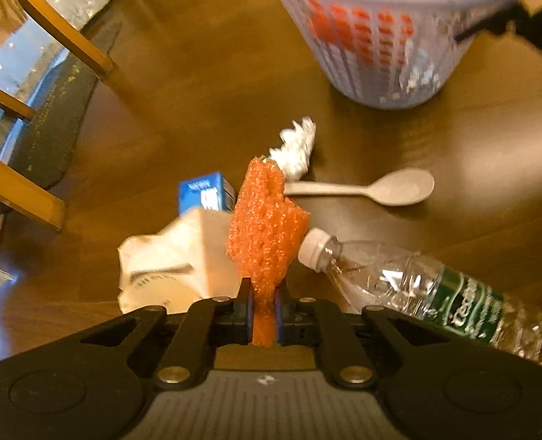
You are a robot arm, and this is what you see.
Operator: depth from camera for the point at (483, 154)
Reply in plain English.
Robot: I'd say 10.2 inches.
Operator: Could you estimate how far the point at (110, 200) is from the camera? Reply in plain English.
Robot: Depth: 16.3 inches.
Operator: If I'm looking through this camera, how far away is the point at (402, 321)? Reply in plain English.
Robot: I'd say 3.4 inches.
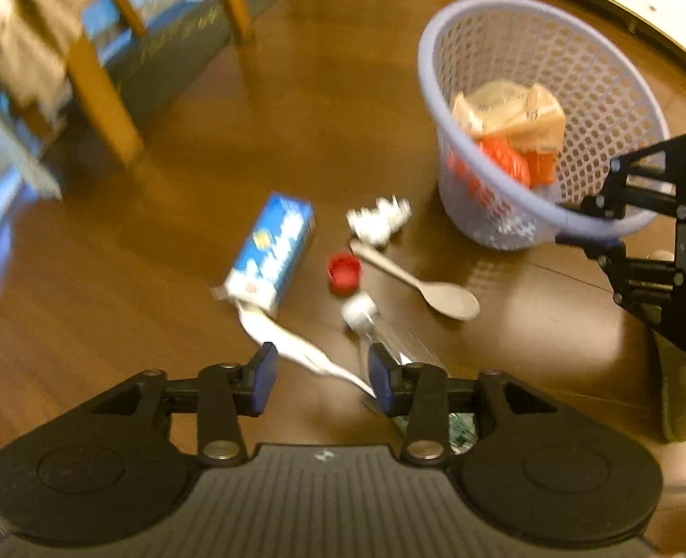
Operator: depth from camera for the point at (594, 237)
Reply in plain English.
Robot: I'd say 7.4 inches.
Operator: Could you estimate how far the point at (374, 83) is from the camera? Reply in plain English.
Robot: Depth: 20.5 inches.
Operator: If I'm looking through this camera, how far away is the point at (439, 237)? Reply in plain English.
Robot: I'd say 15.7 inches.
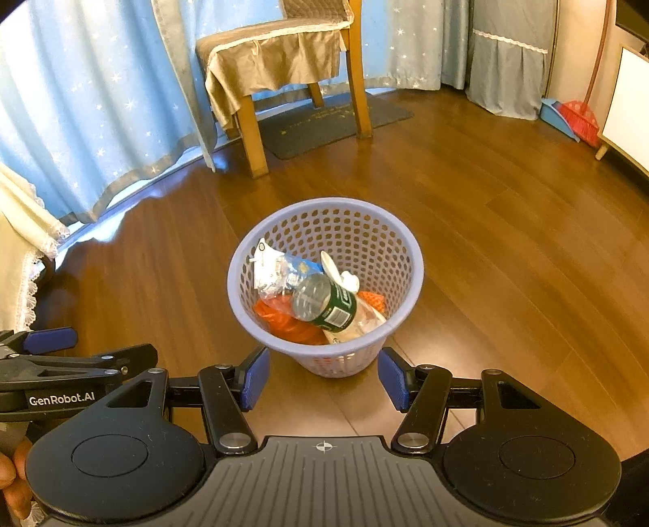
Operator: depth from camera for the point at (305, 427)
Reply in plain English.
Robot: I'd say 17.7 inches.
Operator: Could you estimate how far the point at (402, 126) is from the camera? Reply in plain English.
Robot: Depth: 38.7 inches.
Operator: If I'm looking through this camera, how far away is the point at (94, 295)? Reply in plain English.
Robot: I'd say 26.5 inches.
